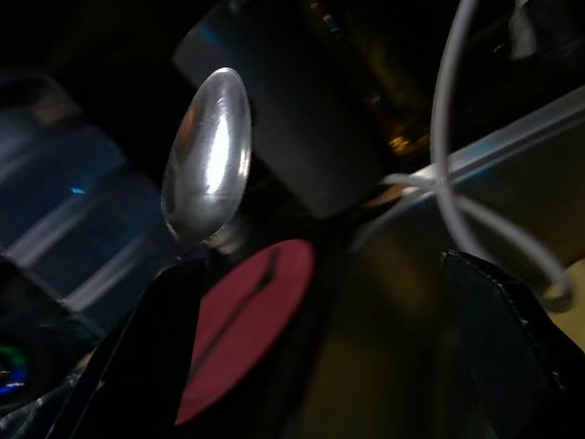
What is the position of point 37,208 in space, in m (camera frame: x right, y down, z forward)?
(-0.350, -0.015, 0.544)

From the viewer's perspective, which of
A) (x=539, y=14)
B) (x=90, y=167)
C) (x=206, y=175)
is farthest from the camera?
(x=90, y=167)

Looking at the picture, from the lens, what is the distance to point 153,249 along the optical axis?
0.59m

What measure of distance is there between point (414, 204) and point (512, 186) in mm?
89

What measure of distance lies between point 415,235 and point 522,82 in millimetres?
174

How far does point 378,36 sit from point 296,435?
14.13 inches

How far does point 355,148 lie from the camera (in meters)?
0.41

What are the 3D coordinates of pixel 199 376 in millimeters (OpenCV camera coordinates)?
(-82, 139, 356)

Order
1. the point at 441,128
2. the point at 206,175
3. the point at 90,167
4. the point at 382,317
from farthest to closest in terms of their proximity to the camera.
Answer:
the point at 90,167
the point at 382,317
the point at 441,128
the point at 206,175

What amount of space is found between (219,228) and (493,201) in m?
0.30

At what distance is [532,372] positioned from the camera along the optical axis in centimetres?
6.9

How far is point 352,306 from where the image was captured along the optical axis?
1.225 ft

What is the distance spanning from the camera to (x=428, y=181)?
1.285ft

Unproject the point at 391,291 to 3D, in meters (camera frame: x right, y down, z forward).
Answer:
(0.101, 0.073, 0.405)

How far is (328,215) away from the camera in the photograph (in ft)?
1.46

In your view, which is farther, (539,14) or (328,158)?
(328,158)

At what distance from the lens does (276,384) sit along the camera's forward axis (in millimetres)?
299

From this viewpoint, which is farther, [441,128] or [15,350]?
[15,350]

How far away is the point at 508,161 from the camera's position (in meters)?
0.35

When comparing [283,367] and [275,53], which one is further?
[275,53]

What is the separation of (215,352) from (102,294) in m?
0.28

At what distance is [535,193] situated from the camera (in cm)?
35.8

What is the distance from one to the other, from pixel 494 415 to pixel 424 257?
1.124 feet
